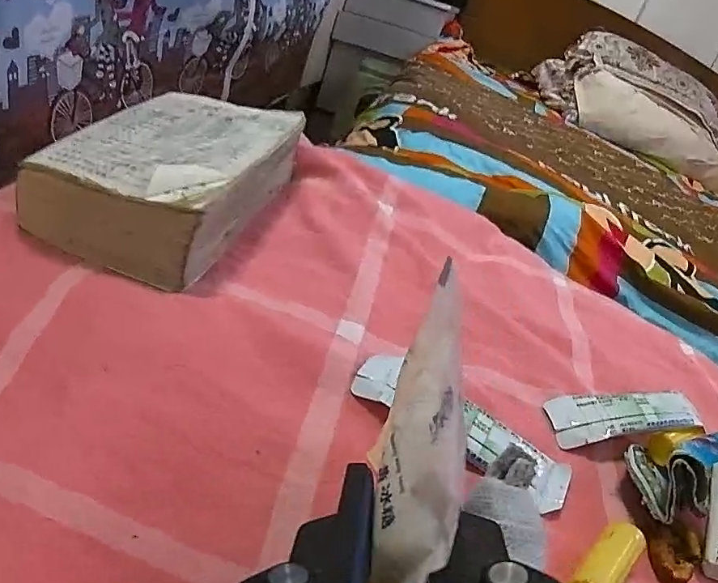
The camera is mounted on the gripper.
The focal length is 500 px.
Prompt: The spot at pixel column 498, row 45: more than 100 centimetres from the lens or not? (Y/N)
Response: Y

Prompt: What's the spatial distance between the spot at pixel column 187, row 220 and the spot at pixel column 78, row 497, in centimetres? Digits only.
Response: 9.7

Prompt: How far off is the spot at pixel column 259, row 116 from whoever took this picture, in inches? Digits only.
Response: 9.8

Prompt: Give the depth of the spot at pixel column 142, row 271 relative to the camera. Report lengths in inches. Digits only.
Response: 6.7

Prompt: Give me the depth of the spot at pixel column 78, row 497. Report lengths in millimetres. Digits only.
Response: 103

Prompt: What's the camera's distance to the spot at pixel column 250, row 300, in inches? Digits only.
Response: 7.1

